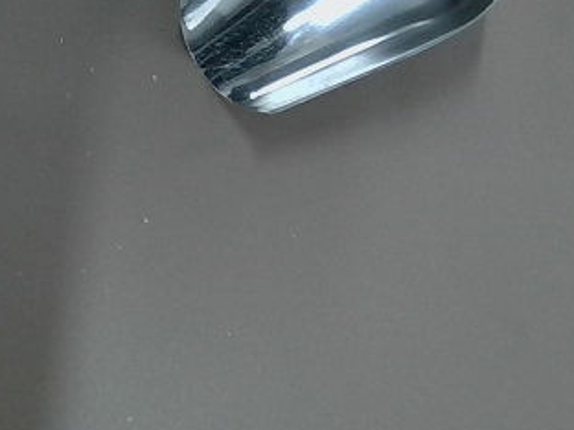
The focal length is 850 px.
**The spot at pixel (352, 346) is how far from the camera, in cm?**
The spot at pixel (352, 346) sits 38.0 cm from the camera.

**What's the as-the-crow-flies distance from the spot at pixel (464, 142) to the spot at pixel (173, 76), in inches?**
The 3D distance between the spot at pixel (464, 142) and the spot at pixel (173, 76) comes to 5.2 in.

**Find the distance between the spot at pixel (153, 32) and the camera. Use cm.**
The camera is separated from the spot at pixel (153, 32) by 36.6 cm.

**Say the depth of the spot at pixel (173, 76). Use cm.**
The spot at pixel (173, 76) sits 36.7 cm from the camera.

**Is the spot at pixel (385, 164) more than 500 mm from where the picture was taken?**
Nope

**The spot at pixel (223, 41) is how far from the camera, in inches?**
The z-distance from the camera to the spot at pixel (223, 41) is 14.0 in.

